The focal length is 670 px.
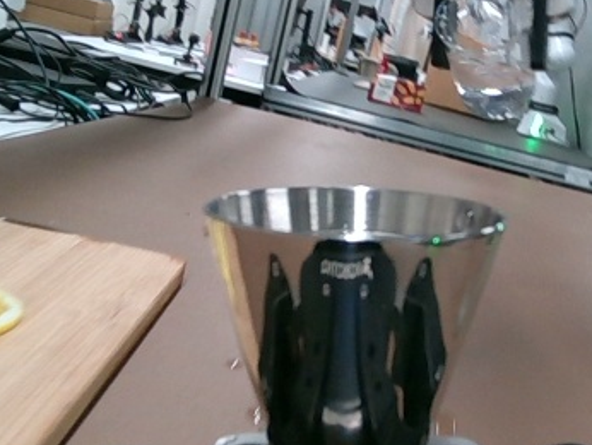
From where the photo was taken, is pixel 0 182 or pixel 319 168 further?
pixel 319 168

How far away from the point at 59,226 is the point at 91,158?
0.811 ft

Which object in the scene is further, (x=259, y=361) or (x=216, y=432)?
(x=216, y=432)

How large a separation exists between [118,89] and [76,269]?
91.5 centimetres

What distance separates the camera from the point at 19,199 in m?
0.609

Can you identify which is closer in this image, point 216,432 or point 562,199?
point 216,432

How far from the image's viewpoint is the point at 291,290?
3.43 inches

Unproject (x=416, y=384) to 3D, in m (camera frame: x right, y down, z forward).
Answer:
(0.017, 0.022, 0.091)

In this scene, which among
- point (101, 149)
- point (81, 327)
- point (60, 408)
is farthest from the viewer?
point (101, 149)

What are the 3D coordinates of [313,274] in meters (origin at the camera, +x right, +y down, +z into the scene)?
(0.002, 0.006, 0.085)

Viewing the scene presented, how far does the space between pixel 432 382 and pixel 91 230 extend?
0.517 metres

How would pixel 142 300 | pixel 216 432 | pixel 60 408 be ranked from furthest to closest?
pixel 142 300 > pixel 216 432 > pixel 60 408

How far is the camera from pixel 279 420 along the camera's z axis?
0.098 m

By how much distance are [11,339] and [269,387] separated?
0.969ft

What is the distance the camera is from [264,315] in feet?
0.299

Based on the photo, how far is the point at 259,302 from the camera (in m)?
0.091

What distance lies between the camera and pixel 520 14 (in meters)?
0.360

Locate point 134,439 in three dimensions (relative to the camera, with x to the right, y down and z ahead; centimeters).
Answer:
(-7.3, 9.9, 32.8)

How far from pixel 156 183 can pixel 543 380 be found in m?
0.460

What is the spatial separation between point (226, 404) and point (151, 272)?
135 millimetres

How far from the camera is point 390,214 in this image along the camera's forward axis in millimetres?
121

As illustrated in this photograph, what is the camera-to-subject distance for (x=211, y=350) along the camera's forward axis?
1.379ft

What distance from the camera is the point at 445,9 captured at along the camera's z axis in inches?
14.90
